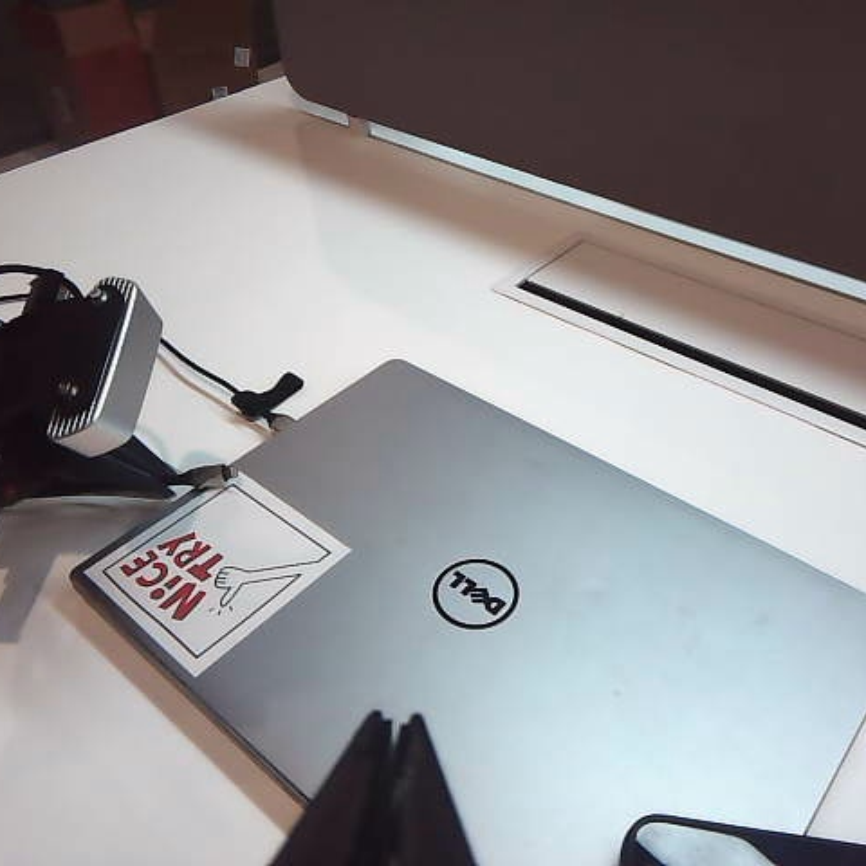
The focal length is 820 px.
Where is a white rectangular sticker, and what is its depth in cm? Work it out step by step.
Location: (217, 571)
Opposite edges: (136, 623), (285, 503)
Size in the image = sqrt((285 - 136)^2 + (623 - 503)^2) = 191 px
Physical size: about 9.1 cm
Distance = focal length * physical size / size in the image = 820 * 9.1 / 191 = 39.1 cm
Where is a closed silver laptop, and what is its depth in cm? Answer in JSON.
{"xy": [502, 614], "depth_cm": 37.4}
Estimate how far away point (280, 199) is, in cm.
75.2
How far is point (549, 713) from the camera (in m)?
0.34
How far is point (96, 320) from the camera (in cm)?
33.1
